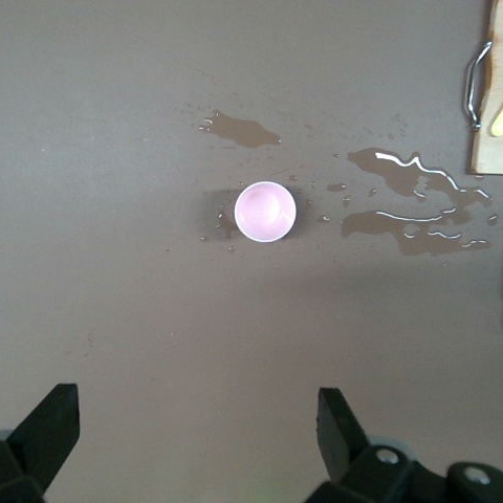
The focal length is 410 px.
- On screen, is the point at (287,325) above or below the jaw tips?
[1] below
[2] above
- [2] above
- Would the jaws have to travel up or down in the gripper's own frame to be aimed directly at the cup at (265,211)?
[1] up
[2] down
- [1] up
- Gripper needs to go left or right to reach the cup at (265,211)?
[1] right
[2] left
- [1] right
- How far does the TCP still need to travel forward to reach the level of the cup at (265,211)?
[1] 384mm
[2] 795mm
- [1] 384mm
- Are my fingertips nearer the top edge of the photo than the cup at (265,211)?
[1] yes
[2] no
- [2] no
